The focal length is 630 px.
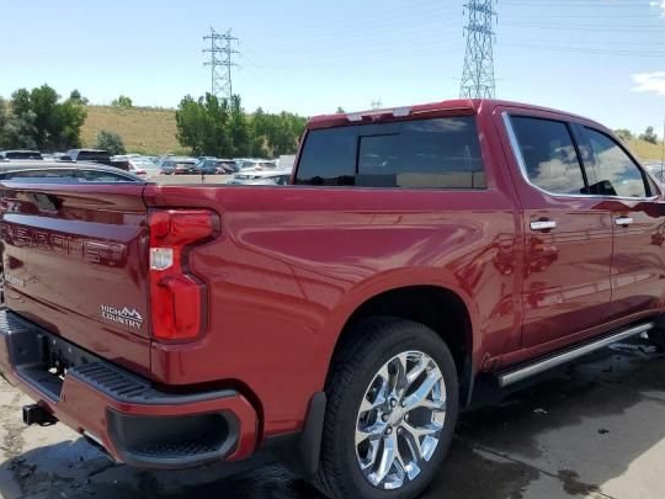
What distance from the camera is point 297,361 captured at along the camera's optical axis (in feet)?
8.08

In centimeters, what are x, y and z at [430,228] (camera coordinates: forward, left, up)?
(295, -46, 10)

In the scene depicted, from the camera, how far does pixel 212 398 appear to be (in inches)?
88.1

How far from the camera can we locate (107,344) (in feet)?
8.26

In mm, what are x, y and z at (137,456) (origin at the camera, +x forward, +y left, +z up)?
(2243, 691, -733)

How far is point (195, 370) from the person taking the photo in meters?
2.21

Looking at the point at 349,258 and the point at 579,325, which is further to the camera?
the point at 579,325

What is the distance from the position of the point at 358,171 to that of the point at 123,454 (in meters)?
2.51

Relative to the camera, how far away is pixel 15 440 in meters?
3.89

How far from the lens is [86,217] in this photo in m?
2.57

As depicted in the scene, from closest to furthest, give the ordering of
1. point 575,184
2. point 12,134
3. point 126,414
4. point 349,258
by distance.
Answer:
point 126,414 < point 349,258 < point 575,184 < point 12,134

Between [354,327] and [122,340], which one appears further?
[354,327]

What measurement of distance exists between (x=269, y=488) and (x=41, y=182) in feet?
6.26

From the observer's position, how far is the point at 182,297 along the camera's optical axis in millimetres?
2171

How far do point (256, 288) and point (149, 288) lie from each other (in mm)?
372

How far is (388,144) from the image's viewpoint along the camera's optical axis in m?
4.05

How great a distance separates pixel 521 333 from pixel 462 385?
49cm

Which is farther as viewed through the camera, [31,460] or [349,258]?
[31,460]

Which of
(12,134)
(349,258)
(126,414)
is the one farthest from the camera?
(12,134)

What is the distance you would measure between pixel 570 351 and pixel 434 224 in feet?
5.11

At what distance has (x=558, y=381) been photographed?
4924 millimetres

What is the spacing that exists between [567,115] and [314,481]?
2.91 meters

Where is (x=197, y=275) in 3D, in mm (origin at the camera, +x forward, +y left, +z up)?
(2195, 465, -90)
